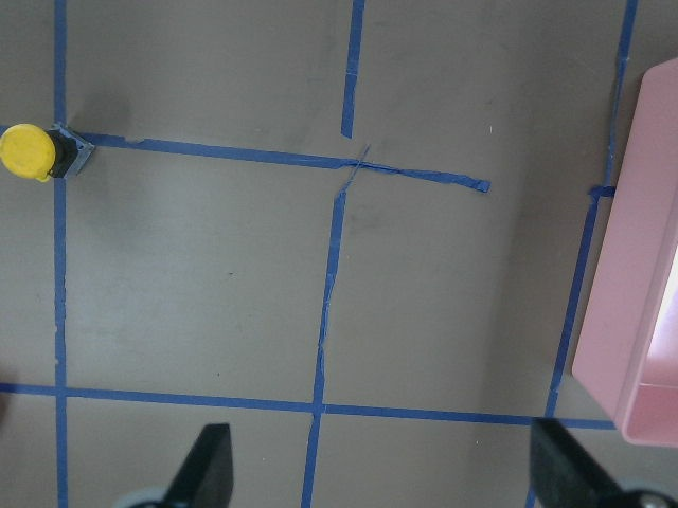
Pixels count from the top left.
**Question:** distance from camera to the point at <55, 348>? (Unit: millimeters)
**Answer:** About 458 mm

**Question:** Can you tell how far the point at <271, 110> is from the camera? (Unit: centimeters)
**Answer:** About 42.3 cm

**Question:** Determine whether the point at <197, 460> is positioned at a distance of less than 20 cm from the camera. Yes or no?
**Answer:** Yes

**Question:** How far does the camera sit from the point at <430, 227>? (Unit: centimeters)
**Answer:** About 45.3 cm

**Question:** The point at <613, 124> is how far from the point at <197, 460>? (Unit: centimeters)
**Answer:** About 45.8 cm

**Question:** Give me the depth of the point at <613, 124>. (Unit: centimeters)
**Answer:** About 44.1 cm

